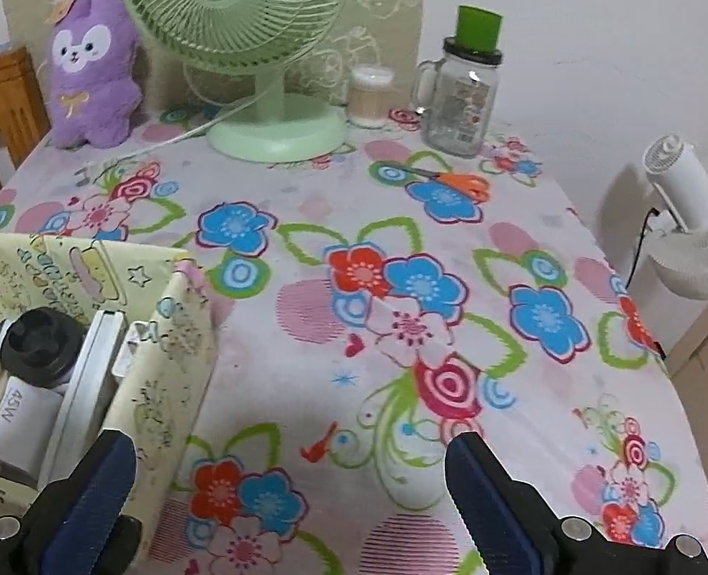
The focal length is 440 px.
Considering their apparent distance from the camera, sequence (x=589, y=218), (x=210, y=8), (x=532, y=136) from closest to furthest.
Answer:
(x=210, y=8) < (x=532, y=136) < (x=589, y=218)

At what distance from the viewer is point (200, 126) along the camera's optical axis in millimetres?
529

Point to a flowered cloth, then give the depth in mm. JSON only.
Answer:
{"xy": [350, 400], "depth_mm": 278}

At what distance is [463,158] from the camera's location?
52.8 centimetres

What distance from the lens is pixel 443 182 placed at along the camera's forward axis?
479mm

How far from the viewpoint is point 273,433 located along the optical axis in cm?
25.5

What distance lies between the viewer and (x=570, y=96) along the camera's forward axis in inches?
24.53

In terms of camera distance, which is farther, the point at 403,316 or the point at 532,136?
the point at 532,136

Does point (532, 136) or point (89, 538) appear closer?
point (89, 538)

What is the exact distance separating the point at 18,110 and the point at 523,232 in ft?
2.252

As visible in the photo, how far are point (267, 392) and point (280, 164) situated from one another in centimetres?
28.4

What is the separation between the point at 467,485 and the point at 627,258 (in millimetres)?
1008

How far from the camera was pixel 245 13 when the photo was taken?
31.7 cm

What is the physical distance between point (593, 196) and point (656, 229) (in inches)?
6.57

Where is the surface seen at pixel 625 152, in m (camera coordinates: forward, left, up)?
(0.700, -0.526, 0.261)

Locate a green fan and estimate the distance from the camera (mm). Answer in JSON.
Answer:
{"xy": [238, 7], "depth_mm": 312}

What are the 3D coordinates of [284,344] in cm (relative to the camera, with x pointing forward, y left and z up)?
(30.3, 4.8, -4.0)

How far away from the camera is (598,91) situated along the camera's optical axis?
0.614 m

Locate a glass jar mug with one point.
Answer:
(460, 92)

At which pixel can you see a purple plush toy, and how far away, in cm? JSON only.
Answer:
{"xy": [93, 65], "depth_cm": 41.6}

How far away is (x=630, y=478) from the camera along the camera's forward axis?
254 mm
